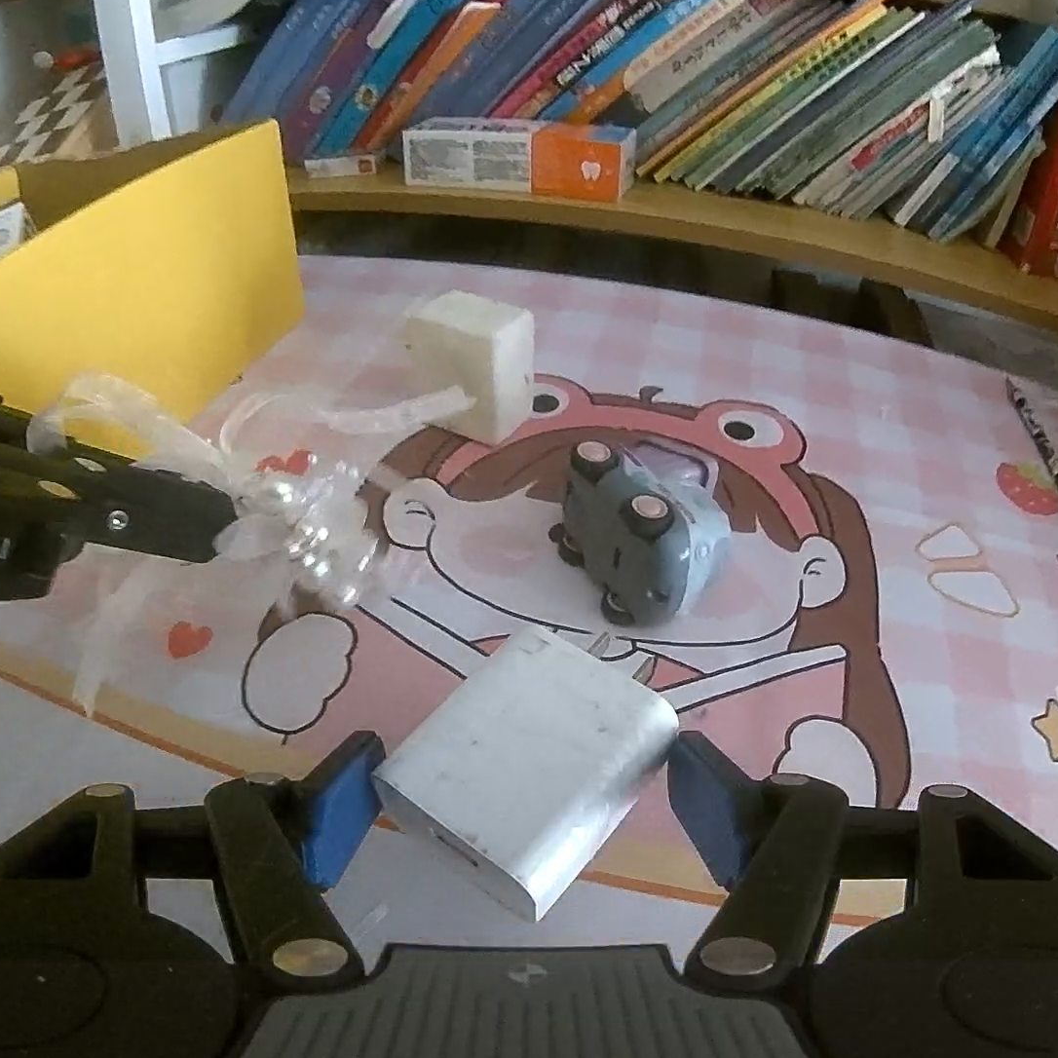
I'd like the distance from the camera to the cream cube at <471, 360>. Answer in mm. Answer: 271 millimeters
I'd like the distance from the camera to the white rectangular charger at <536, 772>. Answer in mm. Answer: 127 millimeters
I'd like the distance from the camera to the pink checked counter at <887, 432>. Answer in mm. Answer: 308 millimeters
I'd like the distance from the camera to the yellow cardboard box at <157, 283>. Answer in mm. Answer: 266 millimeters
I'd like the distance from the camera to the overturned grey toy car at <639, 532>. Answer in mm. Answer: 205 millimeters
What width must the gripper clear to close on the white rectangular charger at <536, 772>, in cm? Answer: 4.0 centimeters
